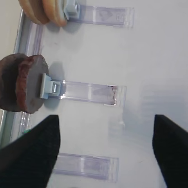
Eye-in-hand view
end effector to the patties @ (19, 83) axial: 0.13 m.
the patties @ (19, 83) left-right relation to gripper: Left.
